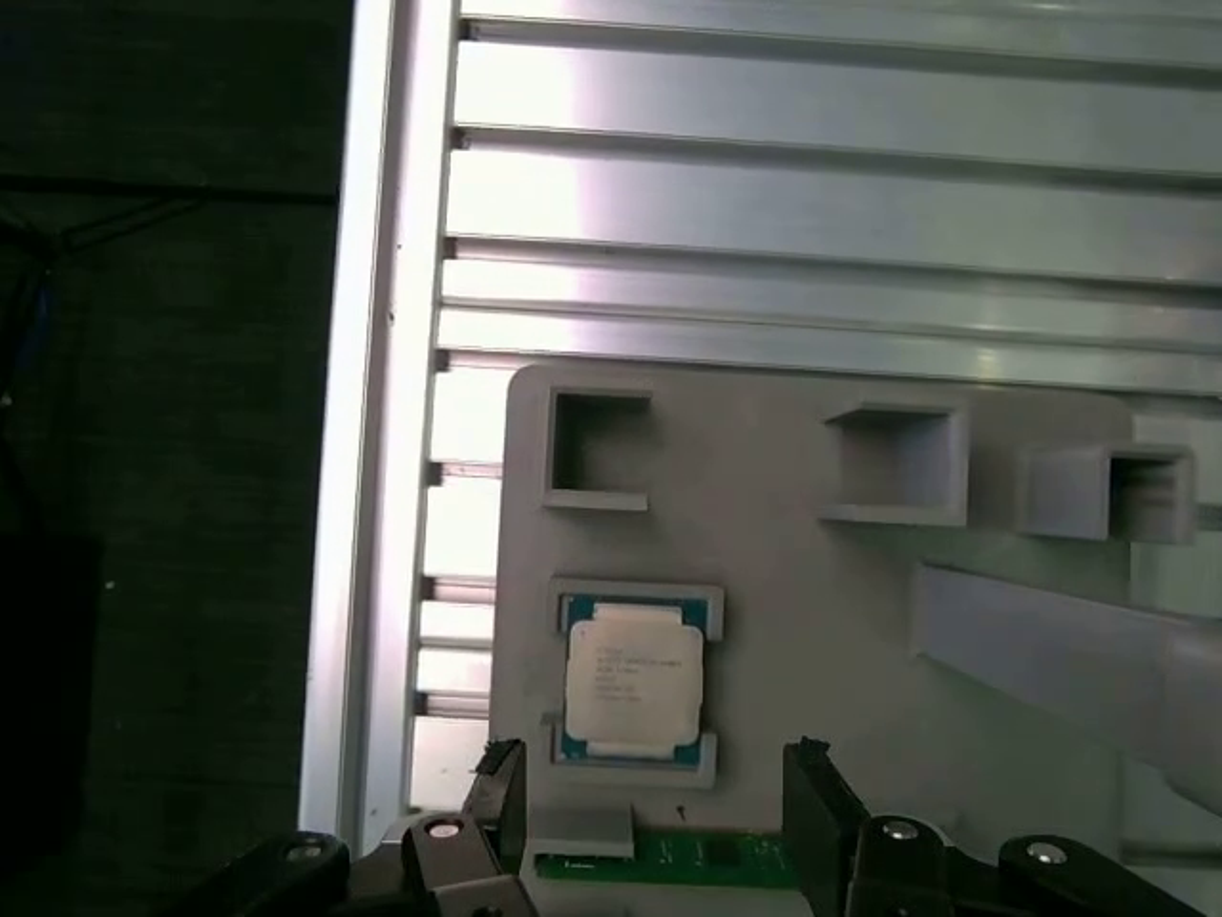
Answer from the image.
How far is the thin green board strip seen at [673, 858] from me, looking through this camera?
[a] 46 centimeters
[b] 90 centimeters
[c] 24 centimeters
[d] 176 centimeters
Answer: c
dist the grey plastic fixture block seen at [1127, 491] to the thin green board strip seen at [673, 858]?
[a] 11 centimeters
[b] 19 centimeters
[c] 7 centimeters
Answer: b
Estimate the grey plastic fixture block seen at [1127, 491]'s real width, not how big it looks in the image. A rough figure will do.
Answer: 3 centimeters
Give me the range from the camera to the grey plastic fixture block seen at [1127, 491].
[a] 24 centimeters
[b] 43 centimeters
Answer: a
